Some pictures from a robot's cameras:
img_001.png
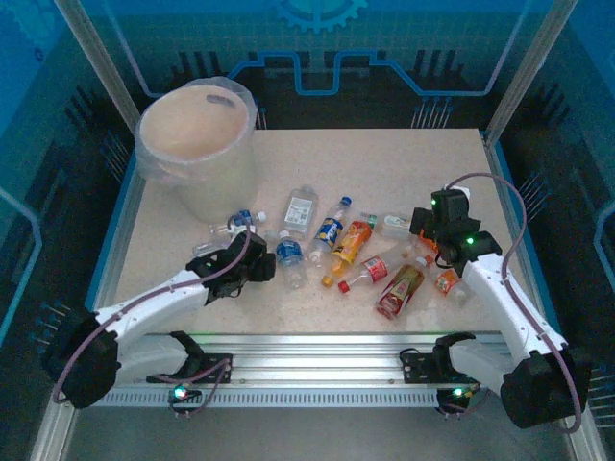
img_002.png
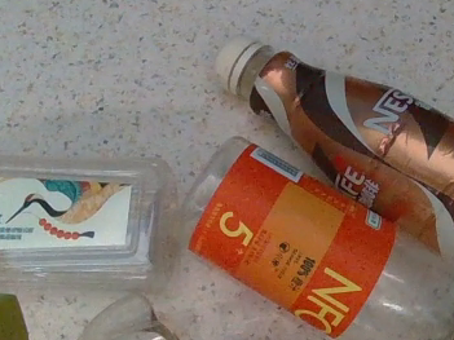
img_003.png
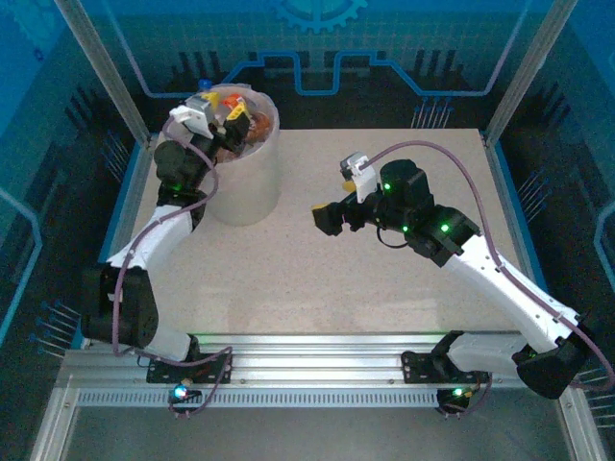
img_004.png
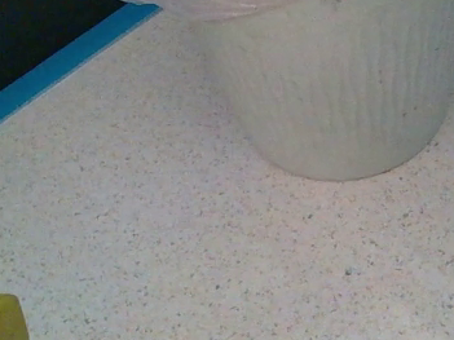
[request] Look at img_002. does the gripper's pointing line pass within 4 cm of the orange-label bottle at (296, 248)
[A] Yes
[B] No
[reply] B
